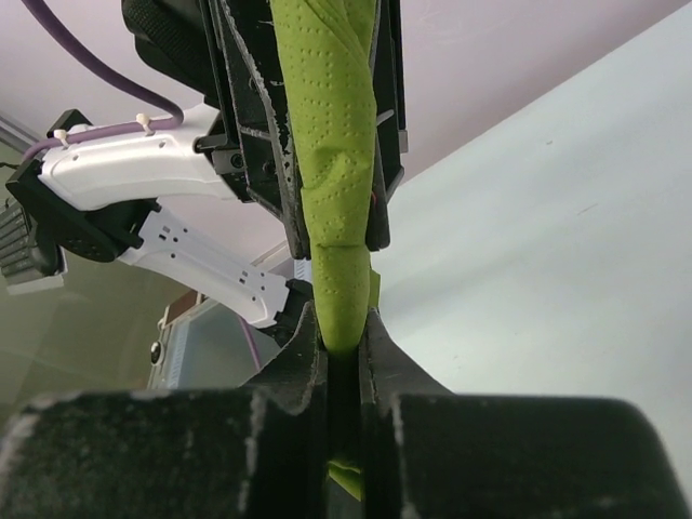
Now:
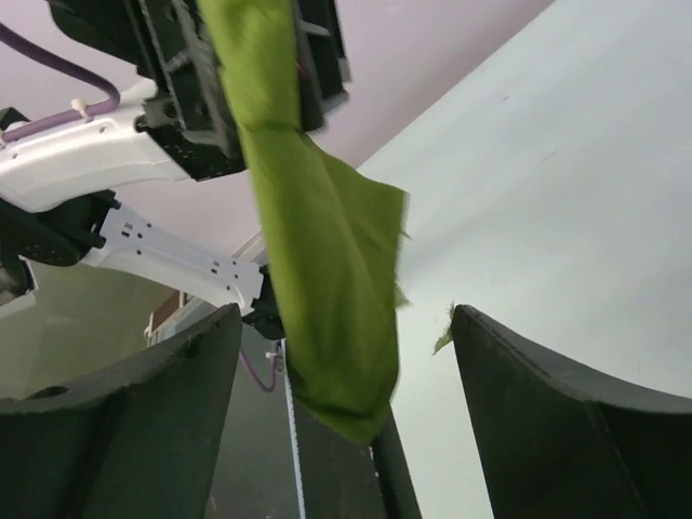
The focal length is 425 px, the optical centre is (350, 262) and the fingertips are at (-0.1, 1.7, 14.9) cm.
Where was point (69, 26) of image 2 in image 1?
[149, 55]
